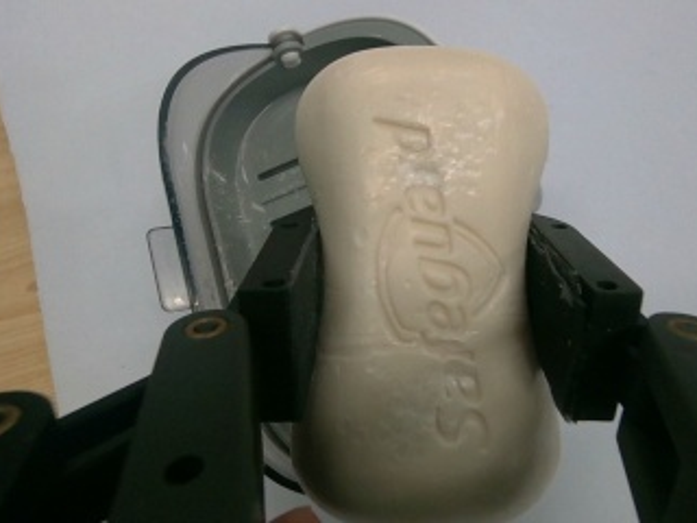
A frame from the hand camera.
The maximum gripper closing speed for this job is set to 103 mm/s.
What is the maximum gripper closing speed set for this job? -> The maximum gripper closing speed is set to 103 mm/s.
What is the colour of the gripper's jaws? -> Black
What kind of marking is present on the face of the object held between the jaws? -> Embossed lettering with a curved outline
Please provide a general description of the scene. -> A gripper holds a cream-coloured bar of soap between its two jaws. Behind the soap is an open grey soap dish with a transparent lid, resting on a white surface. A strip of light wood-toned surface is visible at the left edge.
The spot at (292, 375) and the grey soap dish at pixel (238, 164): which one is nearer to the camera? -> The spot at (292, 375).
Give me the range from the camera to the spot at (112, 162). Answer in inches. -> Around 7.3 inches.
